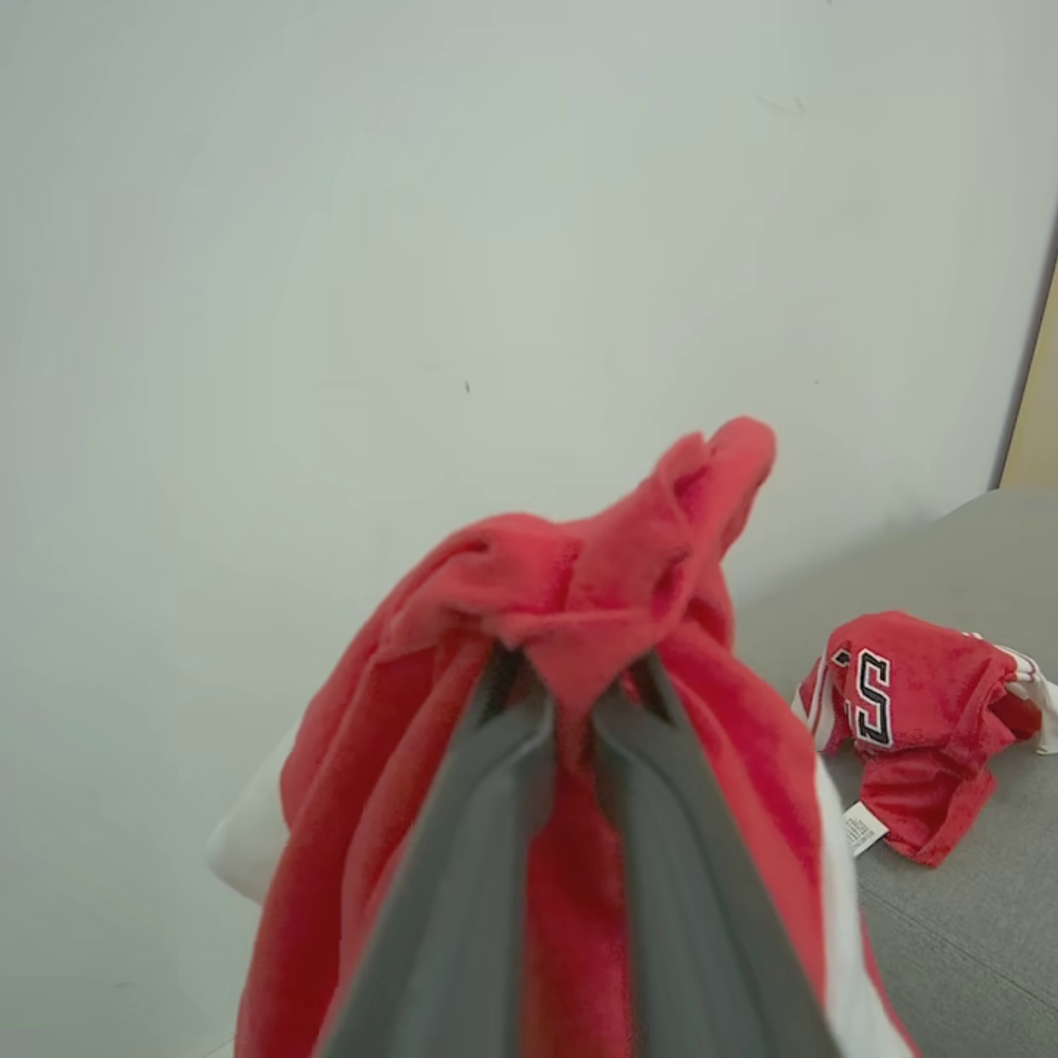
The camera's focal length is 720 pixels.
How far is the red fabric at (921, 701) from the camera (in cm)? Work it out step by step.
Real size: about 12.8 cm
Edge pixels: (861, 786), (969, 635)
Size in pixels = sqrt((969 - 861)^2 + (786 - 635)^2) = 186 px
Distance = focal length * real size / size in pixels = 720 * 12.8 / 186 = 49.5 cm
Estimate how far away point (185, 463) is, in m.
0.46
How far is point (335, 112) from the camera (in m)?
0.45
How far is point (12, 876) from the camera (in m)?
0.45
